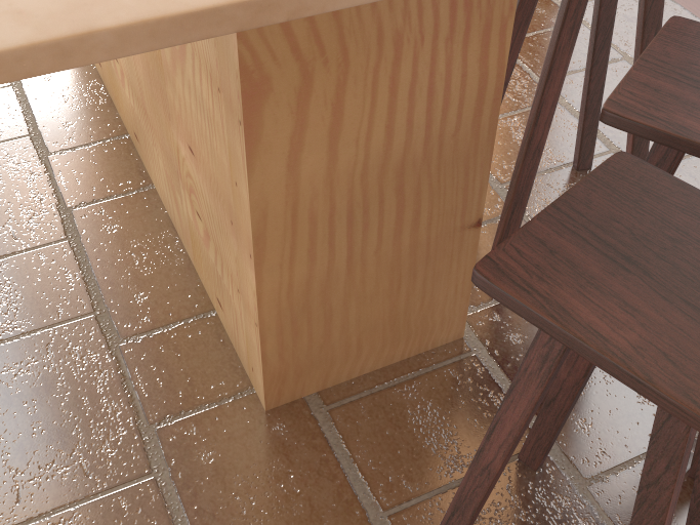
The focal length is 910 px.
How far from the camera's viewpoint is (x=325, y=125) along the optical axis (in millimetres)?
1632

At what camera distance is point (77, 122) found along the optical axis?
2.91 metres

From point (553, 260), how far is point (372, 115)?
1.73ft

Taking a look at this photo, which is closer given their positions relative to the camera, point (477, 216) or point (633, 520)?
point (633, 520)

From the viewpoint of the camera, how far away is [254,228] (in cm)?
172

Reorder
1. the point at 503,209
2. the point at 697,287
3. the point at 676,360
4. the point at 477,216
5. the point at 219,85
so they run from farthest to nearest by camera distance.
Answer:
the point at 503,209 → the point at 477,216 → the point at 219,85 → the point at 697,287 → the point at 676,360

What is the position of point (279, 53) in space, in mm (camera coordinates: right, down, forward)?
(-116, -343, 1486)

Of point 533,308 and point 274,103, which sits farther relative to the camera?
point 274,103

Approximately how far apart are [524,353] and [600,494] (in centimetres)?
41

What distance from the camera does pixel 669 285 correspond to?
4.12 ft

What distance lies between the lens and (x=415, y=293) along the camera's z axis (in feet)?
6.85

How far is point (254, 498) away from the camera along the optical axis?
6.47 feet

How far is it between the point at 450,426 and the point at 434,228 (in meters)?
0.48

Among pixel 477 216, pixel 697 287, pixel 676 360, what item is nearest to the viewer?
pixel 676 360

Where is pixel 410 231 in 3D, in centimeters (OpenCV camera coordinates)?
(13, -7, 193)

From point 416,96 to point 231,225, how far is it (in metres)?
0.48

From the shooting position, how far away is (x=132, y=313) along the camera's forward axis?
2.34 meters

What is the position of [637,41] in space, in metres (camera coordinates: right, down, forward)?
(0.69, -0.53, 2.17)

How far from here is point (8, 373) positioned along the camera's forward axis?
2197 mm

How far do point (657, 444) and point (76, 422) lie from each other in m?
1.34

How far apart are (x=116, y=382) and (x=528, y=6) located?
4.48ft

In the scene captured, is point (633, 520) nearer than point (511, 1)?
Yes

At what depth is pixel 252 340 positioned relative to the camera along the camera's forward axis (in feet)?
6.65
